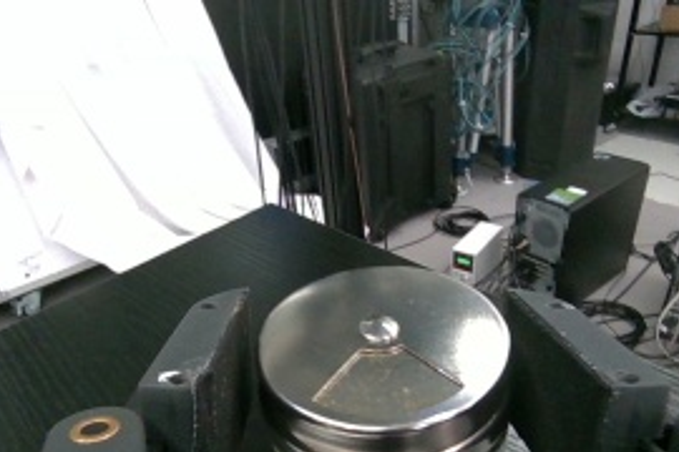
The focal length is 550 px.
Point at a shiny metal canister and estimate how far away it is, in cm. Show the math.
Pixel: (383, 342)
Endpoints: (275, 434), (504, 434)
Apparent size = 504 − 275 = 229 px
Real size ≈ 3.1 cm
Depth = focal length × real size / apparent size = 550 × 3.1 / 229 = 7.4 cm
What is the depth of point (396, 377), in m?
0.07
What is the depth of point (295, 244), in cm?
27.7
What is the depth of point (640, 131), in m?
2.61
